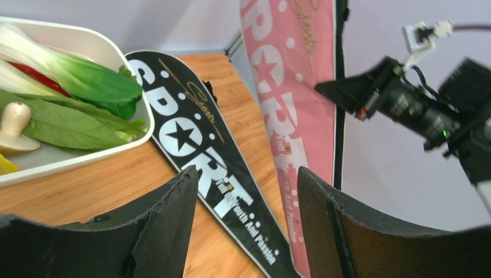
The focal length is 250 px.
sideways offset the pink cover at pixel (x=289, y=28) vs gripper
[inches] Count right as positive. 2.7
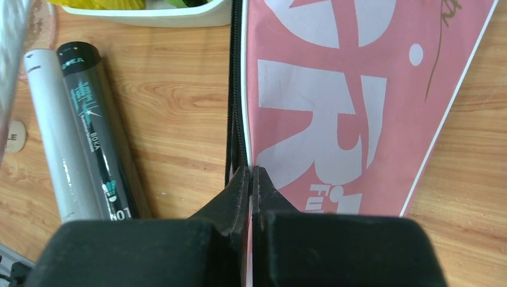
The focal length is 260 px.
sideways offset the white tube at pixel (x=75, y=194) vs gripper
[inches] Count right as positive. -10.8
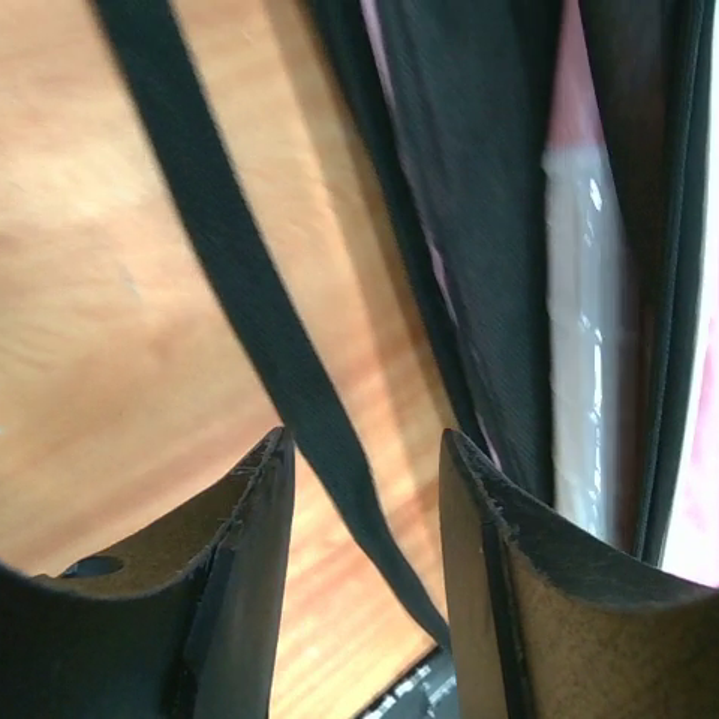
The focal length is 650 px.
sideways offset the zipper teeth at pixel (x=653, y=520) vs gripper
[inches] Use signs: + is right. 3.7
